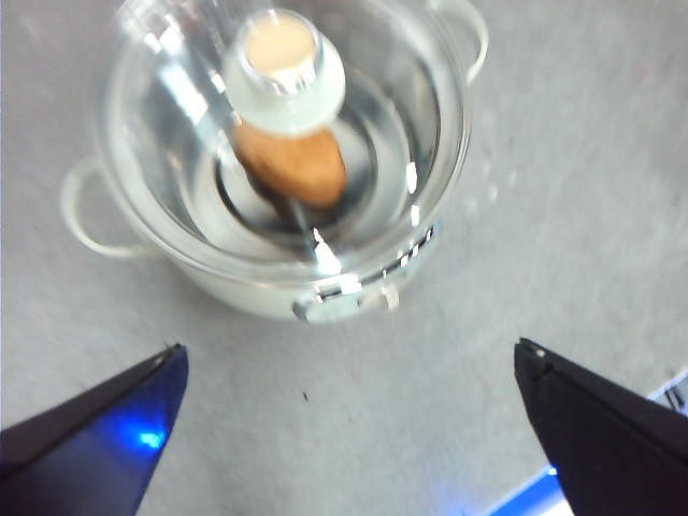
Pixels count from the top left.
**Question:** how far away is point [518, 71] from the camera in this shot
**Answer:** 19.8 inches

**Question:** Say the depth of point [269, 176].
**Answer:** 14.7 inches

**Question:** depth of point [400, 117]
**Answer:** 15.9 inches

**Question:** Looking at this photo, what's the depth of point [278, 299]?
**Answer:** 12.7 inches

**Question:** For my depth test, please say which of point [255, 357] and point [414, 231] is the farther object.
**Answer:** point [255, 357]

